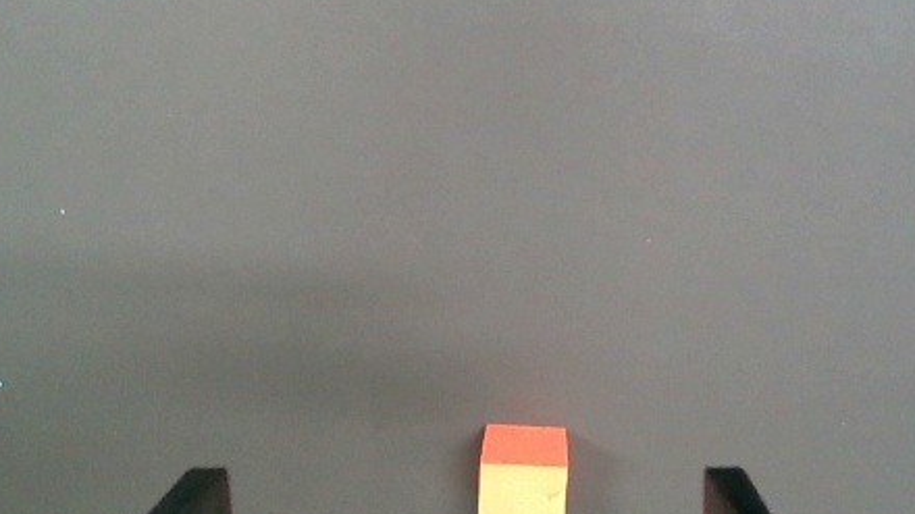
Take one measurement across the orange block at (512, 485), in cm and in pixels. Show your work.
Real span: about 5.8 cm
Endpoints: (481, 484), (566, 488)
Apparent span = sqrt((566 - 481)^2 + (488 - 484)^2) = 85 px
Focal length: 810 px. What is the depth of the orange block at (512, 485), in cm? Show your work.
Distance from the camera = focal length * real span / apparent span = 810 * 5.8 / 85 = 55.3 cm
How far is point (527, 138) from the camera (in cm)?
56.6
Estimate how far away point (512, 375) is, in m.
0.598
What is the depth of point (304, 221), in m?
0.585
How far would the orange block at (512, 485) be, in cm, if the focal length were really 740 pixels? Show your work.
Distance from the camera = focal length * real span / apparent span = 740 * 5.8 / 85 = 50.5 cm
